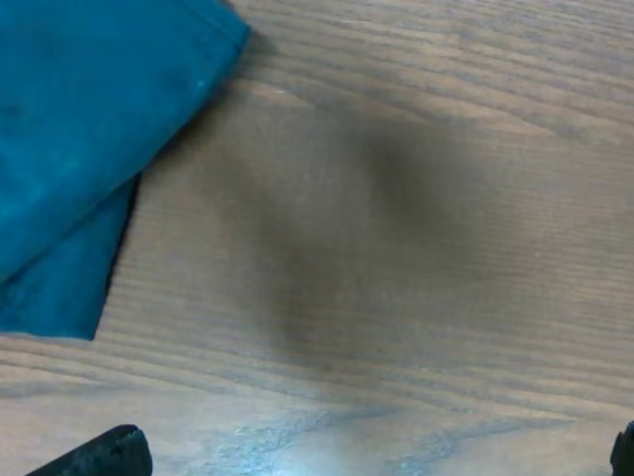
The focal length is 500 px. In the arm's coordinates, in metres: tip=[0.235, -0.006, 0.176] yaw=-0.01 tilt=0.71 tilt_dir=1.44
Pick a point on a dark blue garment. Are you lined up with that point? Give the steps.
Dark blue garment: at (50, 88)
Where the gripper would land if lowered vertically: (344, 417)
Offset right in the picture ≈ -0.144 m
Offset up in the picture ≈ 0.149 m
Picture right, in the arm's axes = (cos(yaw), sin(yaw)) = (cos(-0.01), sin(-0.01)) = (1.000, -0.010)
Picture up, in the arm's axes = (-sin(yaw), cos(yaw)) = (0.010, 1.000)
Move = offset right · picture right + offset up · picture up = -0.144 · (1.000, -0.010) + 0.149 · (0.010, 1.000) = (-0.143, 0.150) m
Target = tip + move = (0.235, -0.006) + (-0.143, 0.150) = (0.092, 0.144) m
Length of the move = √((-0.143)² + 0.150²) = 0.207 m
Lined up (within 0.02 m)? 0.207 ≥ 0.02, so no
